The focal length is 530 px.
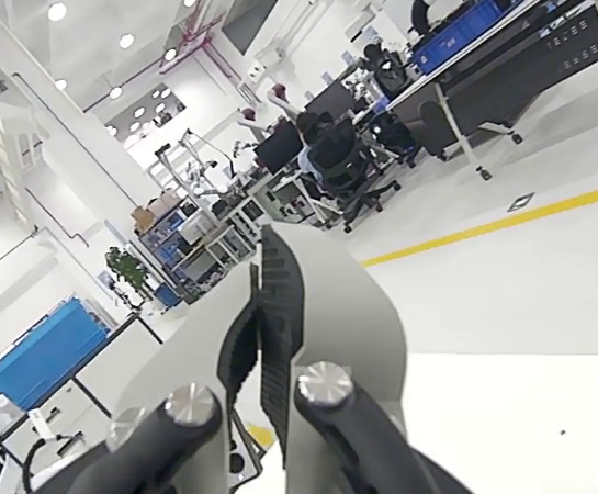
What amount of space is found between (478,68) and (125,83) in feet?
14.104

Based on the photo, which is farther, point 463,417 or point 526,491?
point 463,417

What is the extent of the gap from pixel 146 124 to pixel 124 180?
1.171 m

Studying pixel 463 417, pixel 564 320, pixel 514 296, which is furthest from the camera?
pixel 514 296

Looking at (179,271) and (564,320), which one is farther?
(179,271)

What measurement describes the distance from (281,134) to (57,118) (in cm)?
223.1

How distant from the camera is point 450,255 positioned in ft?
9.338

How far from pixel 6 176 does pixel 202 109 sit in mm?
2496

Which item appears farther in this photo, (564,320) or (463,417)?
(564,320)

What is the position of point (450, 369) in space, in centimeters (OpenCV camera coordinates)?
(16.2, 13.3, 57.9)

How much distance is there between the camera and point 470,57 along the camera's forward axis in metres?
3.089

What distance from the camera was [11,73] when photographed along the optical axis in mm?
4783

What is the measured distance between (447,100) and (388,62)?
1371 mm

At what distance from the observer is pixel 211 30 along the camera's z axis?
6.337 meters

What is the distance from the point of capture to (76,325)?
1.960 m

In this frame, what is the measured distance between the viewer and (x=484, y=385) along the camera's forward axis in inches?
20.42

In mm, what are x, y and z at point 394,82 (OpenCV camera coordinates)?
(799, -1352, 4567)

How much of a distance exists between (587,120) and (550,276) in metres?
1.338

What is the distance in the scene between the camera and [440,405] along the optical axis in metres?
0.543

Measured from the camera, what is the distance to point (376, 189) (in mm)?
4994

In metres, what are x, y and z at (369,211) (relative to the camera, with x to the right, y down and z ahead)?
(0.656, -0.309, 5.028)

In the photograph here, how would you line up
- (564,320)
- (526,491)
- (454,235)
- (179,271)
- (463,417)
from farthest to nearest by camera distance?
1. (179,271)
2. (454,235)
3. (564,320)
4. (463,417)
5. (526,491)

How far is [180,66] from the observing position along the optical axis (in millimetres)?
6167
